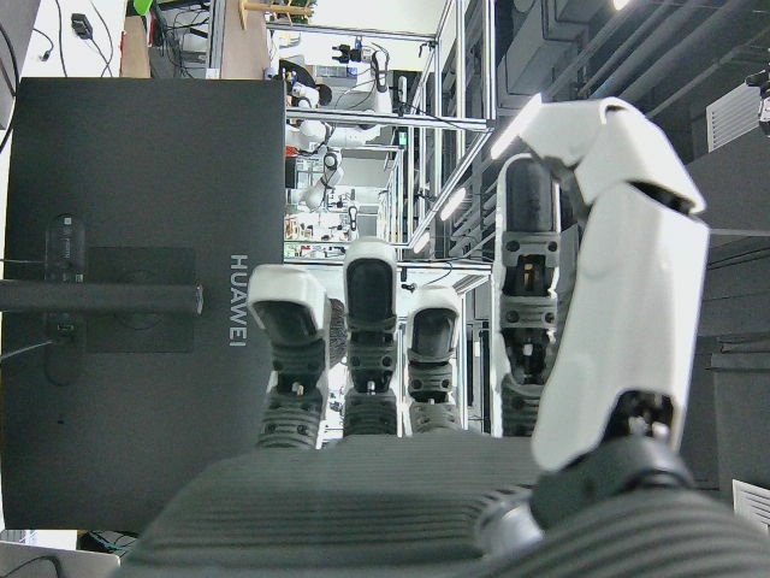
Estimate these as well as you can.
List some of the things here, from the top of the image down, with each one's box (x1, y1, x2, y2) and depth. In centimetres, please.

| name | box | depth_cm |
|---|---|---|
| black power adapter | [71, 13, 93, 40] | 99.5 |
| black Huawei monitor | [1, 78, 285, 531] | 64.5 |

